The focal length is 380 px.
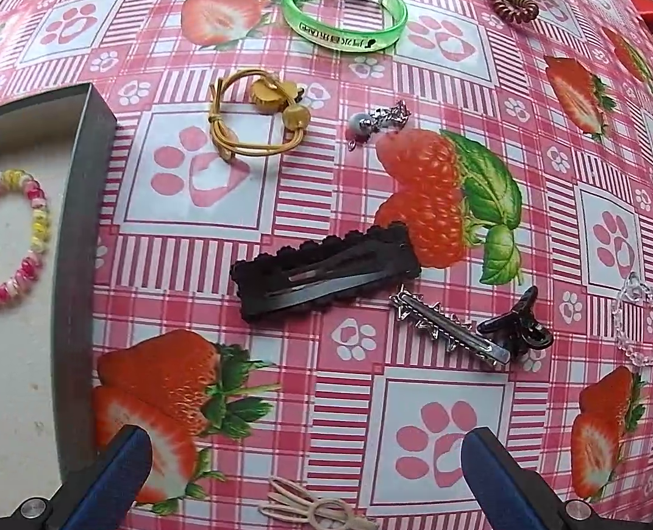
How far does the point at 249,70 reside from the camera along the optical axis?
0.174 meters

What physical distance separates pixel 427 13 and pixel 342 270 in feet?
0.668

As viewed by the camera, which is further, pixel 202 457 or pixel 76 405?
pixel 202 457

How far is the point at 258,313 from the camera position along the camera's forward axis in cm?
15.1

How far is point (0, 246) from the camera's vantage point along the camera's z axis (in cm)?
14.4

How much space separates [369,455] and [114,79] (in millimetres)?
248

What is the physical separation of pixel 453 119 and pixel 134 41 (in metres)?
0.200

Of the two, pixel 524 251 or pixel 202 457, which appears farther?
pixel 524 251

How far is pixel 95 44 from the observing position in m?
0.183

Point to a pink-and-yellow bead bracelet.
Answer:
(6,237)

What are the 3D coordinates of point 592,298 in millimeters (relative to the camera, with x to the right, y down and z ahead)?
(164, 14, 190)

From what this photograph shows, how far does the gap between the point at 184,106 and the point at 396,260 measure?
135mm

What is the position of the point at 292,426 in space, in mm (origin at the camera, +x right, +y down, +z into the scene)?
(-14, 70, 154)

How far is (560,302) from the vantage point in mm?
186

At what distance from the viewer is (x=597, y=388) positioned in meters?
0.179

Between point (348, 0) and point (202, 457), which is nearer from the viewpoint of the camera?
point (202, 457)

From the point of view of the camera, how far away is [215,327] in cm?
15.8

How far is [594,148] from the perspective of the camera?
21.5 centimetres
